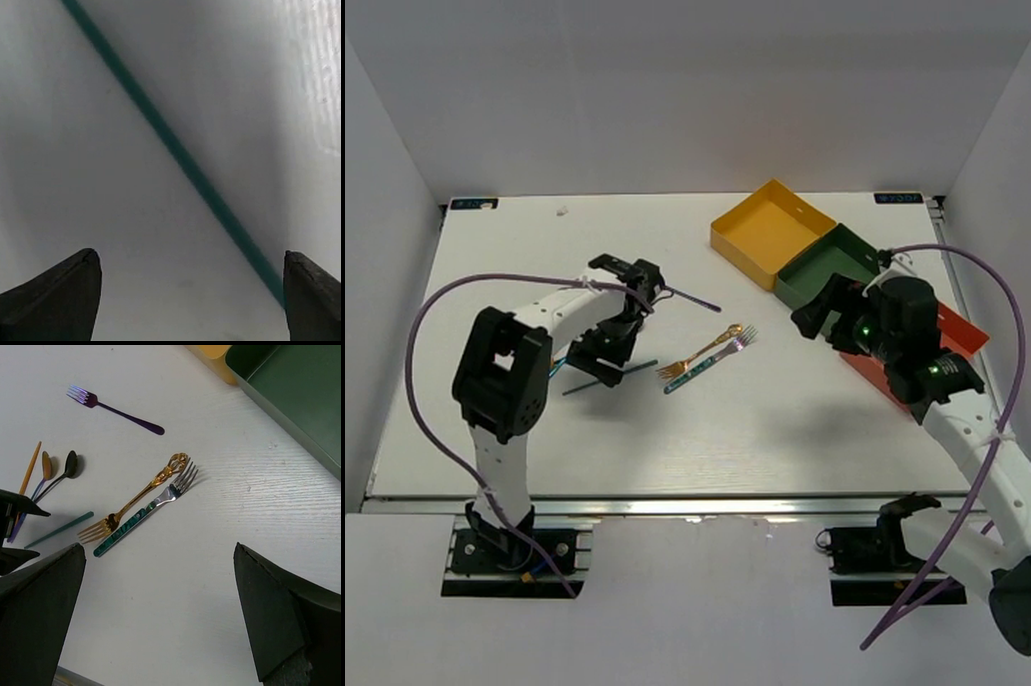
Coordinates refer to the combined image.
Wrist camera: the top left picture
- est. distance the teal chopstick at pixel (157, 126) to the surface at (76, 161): 4 centimeters
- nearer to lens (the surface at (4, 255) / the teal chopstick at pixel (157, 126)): the teal chopstick at pixel (157, 126)
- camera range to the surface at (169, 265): 19 centimeters
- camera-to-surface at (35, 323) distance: 9 centimeters
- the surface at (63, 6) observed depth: 16 centimeters
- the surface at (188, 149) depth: 17 centimeters
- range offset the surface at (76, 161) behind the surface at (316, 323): 8 centimeters
